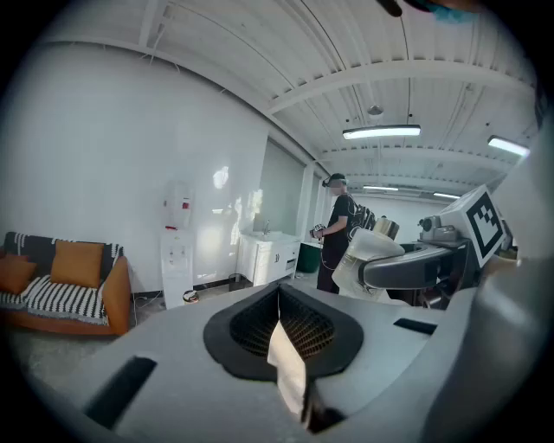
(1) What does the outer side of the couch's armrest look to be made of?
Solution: Tan or orange-brown leather, or faux leather
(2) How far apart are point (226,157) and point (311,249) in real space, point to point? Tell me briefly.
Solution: The distance separating point (226,157) and point (311,249) is roughly 2.13 metres.
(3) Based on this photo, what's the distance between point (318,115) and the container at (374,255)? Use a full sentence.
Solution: distance from point (318,115) to the container at (374,255) is roughly 2.60 metres
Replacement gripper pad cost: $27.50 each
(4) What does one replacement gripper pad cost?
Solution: One replacement gripper pad costs $27.50.
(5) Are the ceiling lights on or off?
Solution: The ceiling lights are on.
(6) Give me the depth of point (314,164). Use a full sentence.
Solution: The distance from the camera to point (314,164) comes out to 3.41 metres.
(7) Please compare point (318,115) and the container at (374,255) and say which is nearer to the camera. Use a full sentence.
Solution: Looking at point (318,115) and the container at (374,255), what sits nearer the lens is the container at (374,255).
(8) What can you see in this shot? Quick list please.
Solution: A couch with cushions, a person in dark clothes, a white cabinet, robot hardware with a black and white marker, and ceiling lights.
